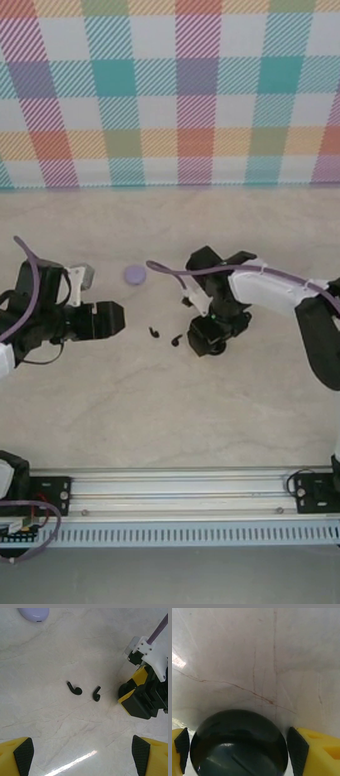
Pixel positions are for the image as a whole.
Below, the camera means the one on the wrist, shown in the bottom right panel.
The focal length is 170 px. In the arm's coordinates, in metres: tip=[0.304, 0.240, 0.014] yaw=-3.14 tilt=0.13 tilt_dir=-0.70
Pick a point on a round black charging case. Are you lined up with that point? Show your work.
Round black charging case: at (239, 744)
Spot straight below the gripper: (238, 737)
Gap right in the picture ≈ 0.001 m
Gap up in the picture ≈ 0.010 m (measured in the arm's xy plane; from this camera angle, the point appears below the landing spot)
Picture right, in the arm's axes = (cos(yaw), sin(yaw)) = (cos(-3.14), sin(-3.14)) = (-1.000, -0.002)
Picture up, in the arm's axes = (-sin(yaw), cos(yaw)) = (0.002, -1.000)
Move = gap right · picture right + gap up · picture up = 0.001 · (-1.000, -0.002) + 0.010 · (0.002, -1.000) = (-0.001, -0.010) m
Target = tip + move = (0.304, 0.240) + (-0.001, -0.010) = (0.303, 0.230) m
Length of the move = √((-0.001)² + (-0.010)²) = 0.010 m
Lined up (within 0.02 m)? 0.010 < 0.02, so yes
